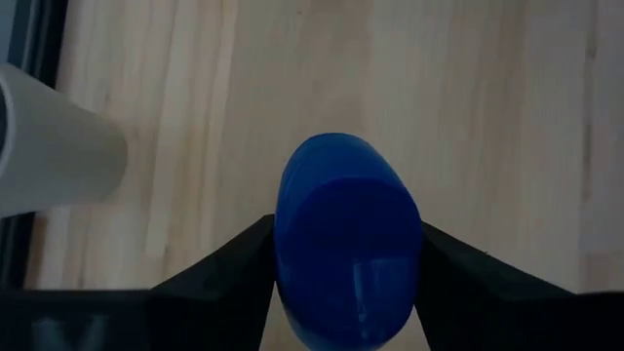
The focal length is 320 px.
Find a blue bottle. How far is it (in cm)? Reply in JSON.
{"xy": [347, 217], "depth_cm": 8.0}
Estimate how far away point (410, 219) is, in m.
0.082
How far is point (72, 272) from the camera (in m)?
0.337
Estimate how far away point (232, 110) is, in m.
0.180
